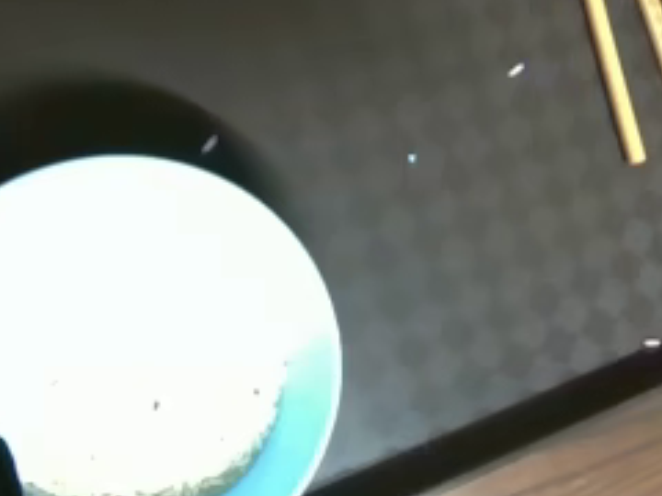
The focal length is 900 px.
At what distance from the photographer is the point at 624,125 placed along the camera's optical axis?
328 mm

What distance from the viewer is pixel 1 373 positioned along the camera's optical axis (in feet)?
0.91

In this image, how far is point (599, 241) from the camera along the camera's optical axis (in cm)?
32.9

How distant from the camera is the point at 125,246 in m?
0.27

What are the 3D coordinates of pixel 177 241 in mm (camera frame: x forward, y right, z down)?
(272, -44, -3)

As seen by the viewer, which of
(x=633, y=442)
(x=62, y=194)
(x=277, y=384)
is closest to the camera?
(x=62, y=194)

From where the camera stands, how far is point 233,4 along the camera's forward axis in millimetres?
303

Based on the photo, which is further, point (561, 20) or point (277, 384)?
point (561, 20)

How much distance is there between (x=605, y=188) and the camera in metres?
0.33

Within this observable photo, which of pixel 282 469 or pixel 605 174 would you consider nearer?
pixel 282 469

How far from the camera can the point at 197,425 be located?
0.29m

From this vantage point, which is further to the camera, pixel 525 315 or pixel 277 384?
pixel 525 315

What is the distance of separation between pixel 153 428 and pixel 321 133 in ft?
0.35

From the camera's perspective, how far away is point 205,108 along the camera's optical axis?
0.30 meters

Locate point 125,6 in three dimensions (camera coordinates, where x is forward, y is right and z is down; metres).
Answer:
(0.297, -0.066, -0.079)

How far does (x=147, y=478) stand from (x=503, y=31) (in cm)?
19.2

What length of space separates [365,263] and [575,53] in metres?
0.11

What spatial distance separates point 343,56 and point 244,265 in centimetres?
8.6

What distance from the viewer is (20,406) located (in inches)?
11.08

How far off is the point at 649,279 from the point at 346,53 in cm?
14.3

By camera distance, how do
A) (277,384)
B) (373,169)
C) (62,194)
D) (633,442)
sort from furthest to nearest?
1. (633,442)
2. (373,169)
3. (277,384)
4. (62,194)

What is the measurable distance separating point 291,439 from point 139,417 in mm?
47

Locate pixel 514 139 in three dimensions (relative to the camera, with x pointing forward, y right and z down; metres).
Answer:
(0.322, 0.068, -0.040)
